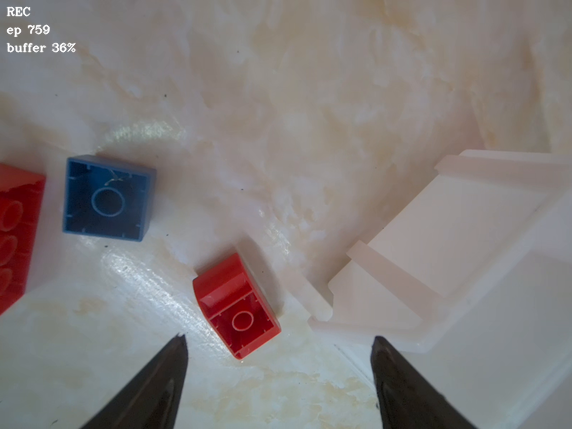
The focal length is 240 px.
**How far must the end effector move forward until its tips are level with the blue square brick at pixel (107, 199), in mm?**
41 millimetres.

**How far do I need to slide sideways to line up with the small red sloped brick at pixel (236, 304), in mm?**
24 millimetres left.

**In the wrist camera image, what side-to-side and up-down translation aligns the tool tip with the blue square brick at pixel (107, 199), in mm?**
78 millimetres left / 42 millimetres up.

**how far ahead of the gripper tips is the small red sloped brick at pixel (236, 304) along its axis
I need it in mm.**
48 millimetres.

